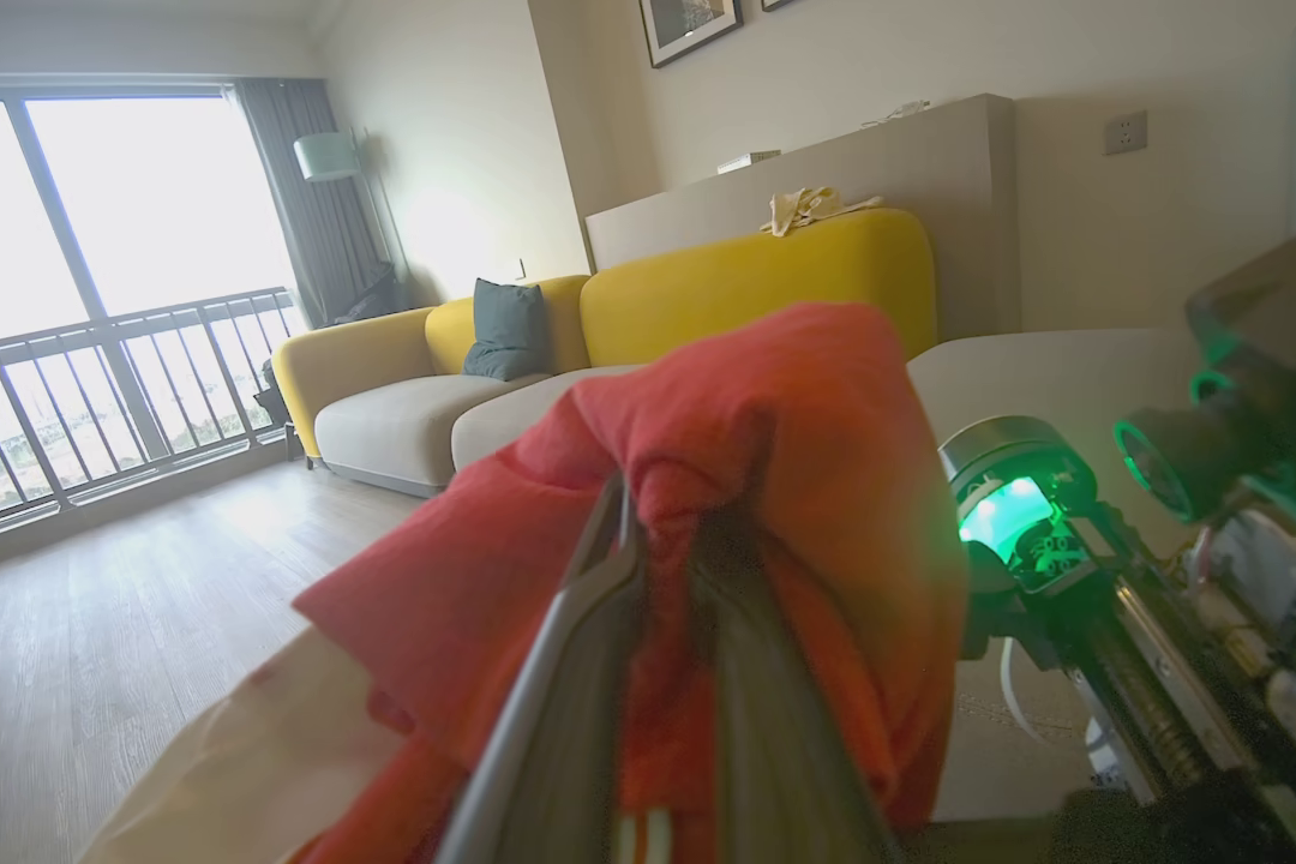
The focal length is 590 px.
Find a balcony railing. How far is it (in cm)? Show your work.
Pixel: (66, 409)
Edges: (87, 323), (121, 483)
Size in pixels = sqrt((121 - 87)^2 + (483 - 323)^2) = 164 px
Real size: about 72.8 cm
Distance = focal length * real size / size in pixels = 590 * 72.8 / 164 = 261.9 cm
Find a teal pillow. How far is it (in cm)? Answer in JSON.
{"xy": [509, 355], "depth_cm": 191.9}
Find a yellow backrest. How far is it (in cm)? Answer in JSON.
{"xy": [684, 295], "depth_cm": 161.4}
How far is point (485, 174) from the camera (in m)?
2.51
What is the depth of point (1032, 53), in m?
1.40
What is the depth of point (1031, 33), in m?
1.39
